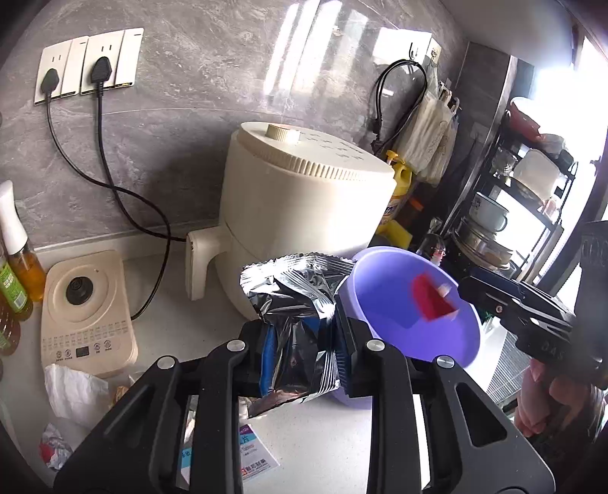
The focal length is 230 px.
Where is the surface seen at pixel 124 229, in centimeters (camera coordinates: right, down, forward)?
(-31.4, -2.5, 32.1)

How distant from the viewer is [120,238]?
314 mm

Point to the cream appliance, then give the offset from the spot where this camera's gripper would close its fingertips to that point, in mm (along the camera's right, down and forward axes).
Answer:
[304, 197], offset (1, -76, 76)

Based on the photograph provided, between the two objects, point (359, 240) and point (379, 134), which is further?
point (379, 134)

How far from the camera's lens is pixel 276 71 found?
0.990ft

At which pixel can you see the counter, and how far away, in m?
[322,437], 0.216 m

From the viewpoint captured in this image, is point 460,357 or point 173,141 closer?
point 460,357

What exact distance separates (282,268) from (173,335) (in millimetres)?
263

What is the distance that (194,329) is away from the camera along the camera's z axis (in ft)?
0.96

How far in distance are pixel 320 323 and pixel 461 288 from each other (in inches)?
4.71

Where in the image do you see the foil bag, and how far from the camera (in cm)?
(292, 315), 10.1 cm

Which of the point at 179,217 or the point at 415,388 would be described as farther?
the point at 179,217

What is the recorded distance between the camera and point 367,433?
0.23 meters

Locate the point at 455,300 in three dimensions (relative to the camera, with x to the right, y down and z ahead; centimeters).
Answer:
(20.8, 7.8, 26.5)

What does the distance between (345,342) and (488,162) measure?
0.72 m

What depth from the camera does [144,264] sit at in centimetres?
34.6

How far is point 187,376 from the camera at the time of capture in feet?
0.21

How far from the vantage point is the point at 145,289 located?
311 mm

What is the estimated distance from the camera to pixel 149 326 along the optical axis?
26.7 cm

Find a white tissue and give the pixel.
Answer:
[72,391]

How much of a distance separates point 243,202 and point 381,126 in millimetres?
410
